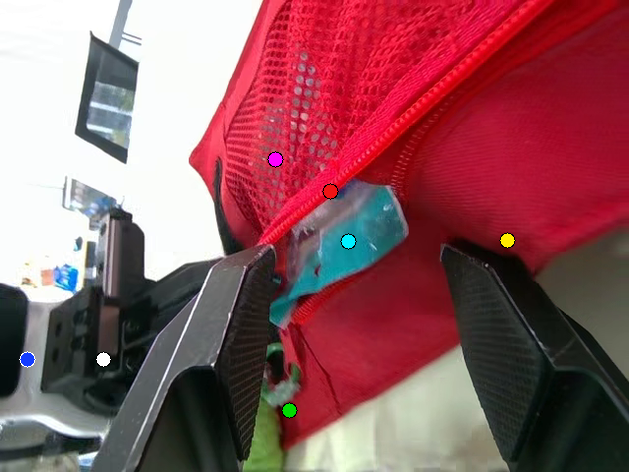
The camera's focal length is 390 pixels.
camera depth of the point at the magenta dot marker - 127 millimeters.
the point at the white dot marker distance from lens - 143 millimeters.
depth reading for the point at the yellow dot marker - 75 millimeters.
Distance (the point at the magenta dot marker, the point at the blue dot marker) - 126 millimeters.
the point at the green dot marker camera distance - 160 millimeters.
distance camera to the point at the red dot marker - 96 millimeters.
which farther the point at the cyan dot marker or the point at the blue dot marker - The point at the blue dot marker.
